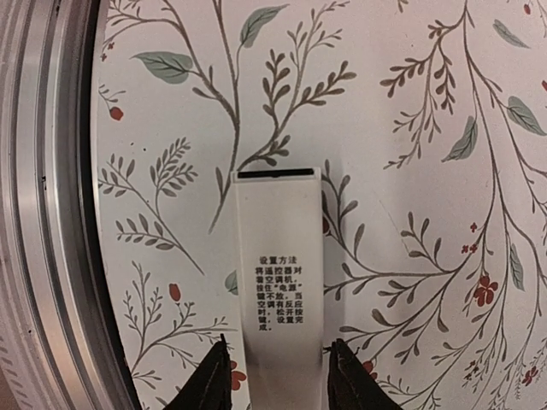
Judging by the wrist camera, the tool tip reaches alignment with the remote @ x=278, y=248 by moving up.
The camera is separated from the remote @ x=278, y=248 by 9.1 cm.
